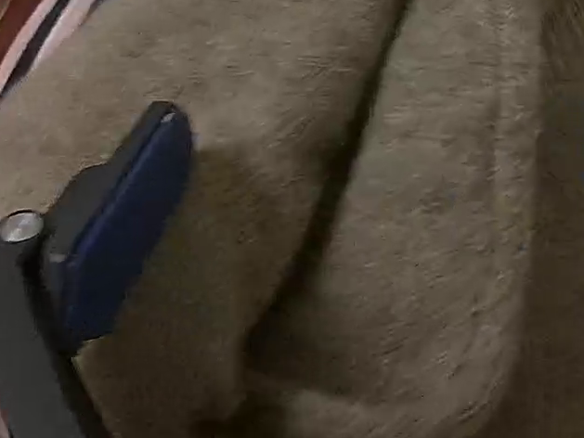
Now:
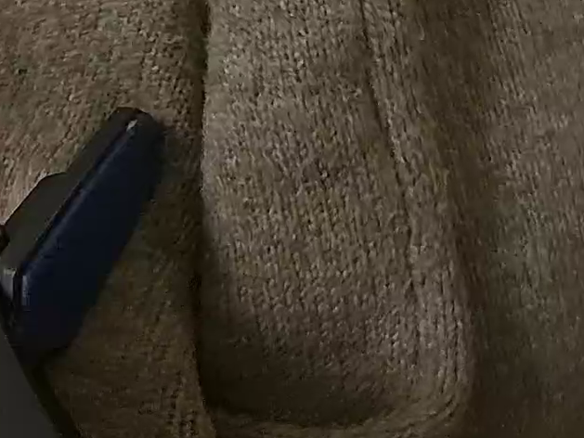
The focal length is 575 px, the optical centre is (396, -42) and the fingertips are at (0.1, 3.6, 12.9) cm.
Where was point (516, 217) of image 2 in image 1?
[563, 310]
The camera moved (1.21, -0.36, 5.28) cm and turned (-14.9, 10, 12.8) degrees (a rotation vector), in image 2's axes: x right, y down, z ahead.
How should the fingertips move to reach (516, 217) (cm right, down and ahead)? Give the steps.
In image 1: (563, 310)
Lens distortion: too large to triangulate
Depth by eye ≈ 11.0 cm
Right of the camera ≈ 2.5 cm
Down from the camera ≈ 5.4 cm
Offset = (right, down, depth) − fingertips = (2.5, 5.4, 11.0) − (0.1, 3.6, 12.9) = (2.4, 1.8, -1.9) cm
Would closing now pinch that exact spot? maybe
